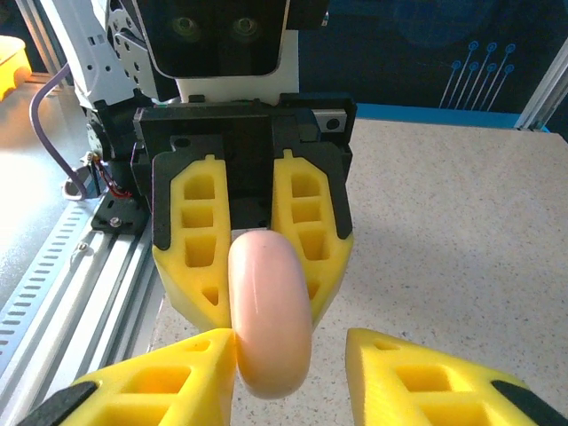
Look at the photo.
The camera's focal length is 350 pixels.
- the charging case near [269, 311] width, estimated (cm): 2.2
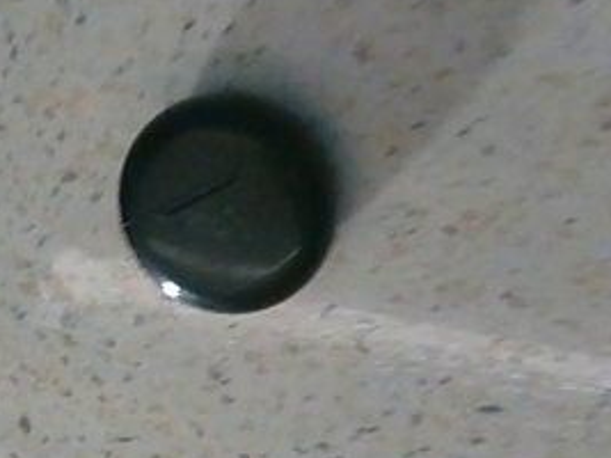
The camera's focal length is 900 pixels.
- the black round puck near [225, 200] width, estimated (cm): 4.7
